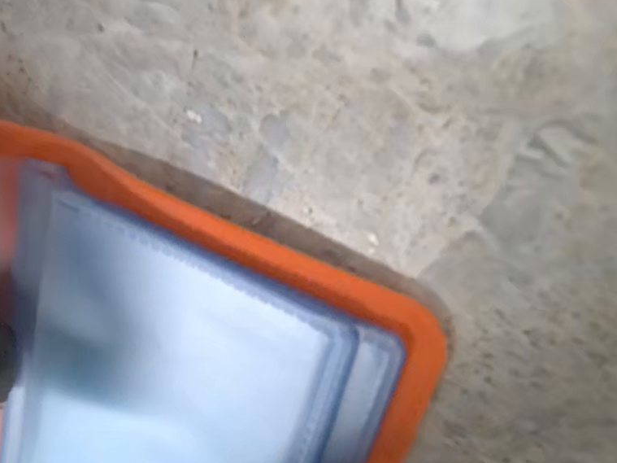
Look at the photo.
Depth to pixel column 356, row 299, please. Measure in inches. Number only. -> 3.3
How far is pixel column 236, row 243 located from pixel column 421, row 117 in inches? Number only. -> 1.3
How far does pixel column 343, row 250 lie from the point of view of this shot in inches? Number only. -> 3.3
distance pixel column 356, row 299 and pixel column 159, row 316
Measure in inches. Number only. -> 1.3
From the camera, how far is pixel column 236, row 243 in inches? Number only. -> 3.4
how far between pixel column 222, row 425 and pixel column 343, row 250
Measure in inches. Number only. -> 1.4
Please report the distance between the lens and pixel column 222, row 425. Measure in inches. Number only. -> 3.6
